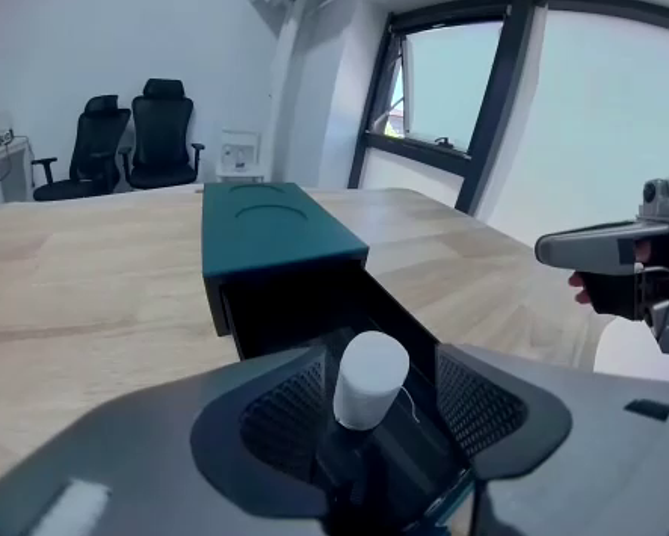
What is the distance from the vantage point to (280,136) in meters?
2.14

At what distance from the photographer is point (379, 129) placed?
4.827ft

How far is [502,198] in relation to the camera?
815 millimetres

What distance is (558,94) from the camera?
18.26 inches

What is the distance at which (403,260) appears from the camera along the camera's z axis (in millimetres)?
358

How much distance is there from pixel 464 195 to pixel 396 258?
0.77 m

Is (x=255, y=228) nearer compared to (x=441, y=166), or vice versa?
(x=255, y=228)

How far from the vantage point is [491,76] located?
62.1 cm

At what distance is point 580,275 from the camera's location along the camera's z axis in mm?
128

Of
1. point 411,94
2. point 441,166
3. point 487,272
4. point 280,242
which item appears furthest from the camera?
point 411,94

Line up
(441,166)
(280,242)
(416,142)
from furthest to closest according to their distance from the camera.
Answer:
(416,142) > (441,166) > (280,242)

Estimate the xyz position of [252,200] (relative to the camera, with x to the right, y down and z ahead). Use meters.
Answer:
(-0.112, -0.088, 0.301)

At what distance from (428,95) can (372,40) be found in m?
0.54

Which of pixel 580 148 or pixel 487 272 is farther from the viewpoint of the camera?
pixel 580 148

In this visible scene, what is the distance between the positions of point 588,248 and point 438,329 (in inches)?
6.66

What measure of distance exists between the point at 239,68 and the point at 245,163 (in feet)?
3.03

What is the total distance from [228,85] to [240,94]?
0.464ft

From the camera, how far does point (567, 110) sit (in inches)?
18.13

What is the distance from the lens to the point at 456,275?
1.095 feet

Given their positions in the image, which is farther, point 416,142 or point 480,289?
point 416,142

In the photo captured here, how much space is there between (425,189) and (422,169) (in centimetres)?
11.8

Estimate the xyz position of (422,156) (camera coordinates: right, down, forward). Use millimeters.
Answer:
(450, -599, 1059)

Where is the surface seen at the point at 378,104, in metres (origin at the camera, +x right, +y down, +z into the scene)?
(0.256, -1.126, 1.319)
